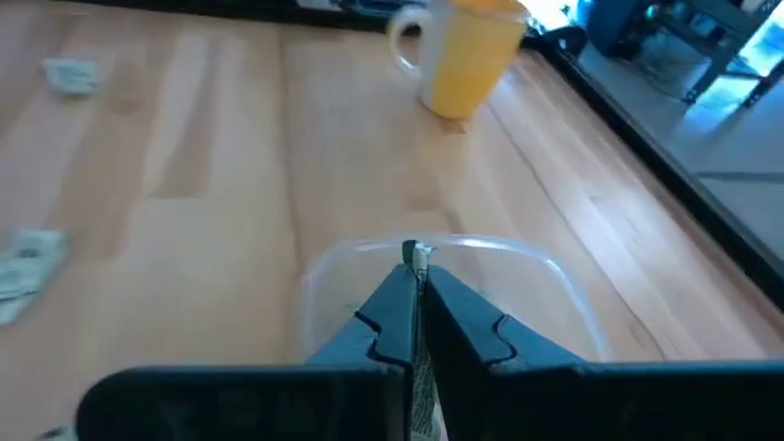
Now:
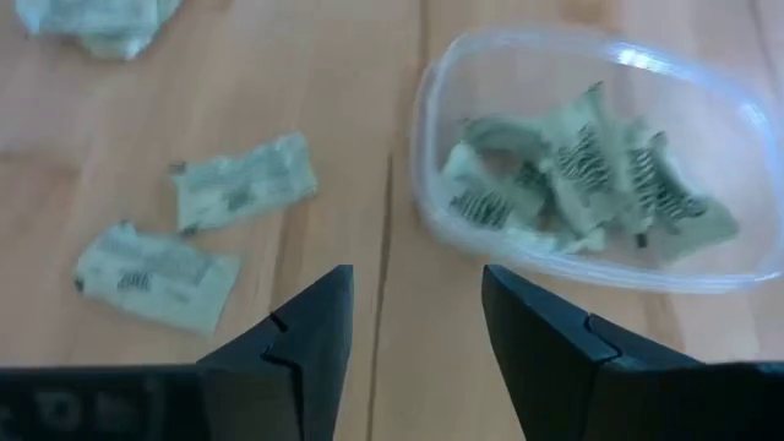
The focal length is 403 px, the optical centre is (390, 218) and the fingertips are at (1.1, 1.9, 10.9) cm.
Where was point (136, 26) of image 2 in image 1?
[14, 293]
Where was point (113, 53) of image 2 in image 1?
out of view
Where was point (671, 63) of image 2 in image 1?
[495, 243]
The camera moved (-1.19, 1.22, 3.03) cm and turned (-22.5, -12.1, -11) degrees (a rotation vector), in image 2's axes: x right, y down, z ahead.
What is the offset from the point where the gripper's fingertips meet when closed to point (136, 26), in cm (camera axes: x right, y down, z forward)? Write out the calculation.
Same point in image 1: (14, 293)
Lens distortion: small
Without the rotation = (14, 293) rotated by (22.5, 12.1, 11) degrees = (147, 76)
Shift in y = 76 - 26 = 50 px
Pixels from centre = 76 - 218 = -142 px
Depth = (focal length · move down - pixels from centre · move ahead) / shift = (403 · 1.22 - (-142) · 3.03) / 50 = (491.66 - (-430.26)) / 50 = 921.92 / 50 = 18.4 cm
Right of the camera ≈ -11.8 cm
Down from the camera ≈ -8.9 cm
From the fingertips = (right, down, depth) - fingertips = (-11.8, -8.9, 18.4) - (1.1, 1.9, 10.9) = (-12.9, -10.8, 7.5) cm
If I closed now, would that point be between the fingertips? no
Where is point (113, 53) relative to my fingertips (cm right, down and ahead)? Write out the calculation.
Same point in image 1: out of view, so can't triangulate
Depth ≈ 17.9 cm
Right of the camera ≈ -12.5 cm
Down from the camera ≈ -7.5 cm
From the fingertips = (right, down, depth) - fingertips = (-12.5, -7.5, 17.9) - (1.1, 1.9, 10.9) = (-13.6, -9.4, 7.0) cm
If I closed now, would that point be between the fingertips? no
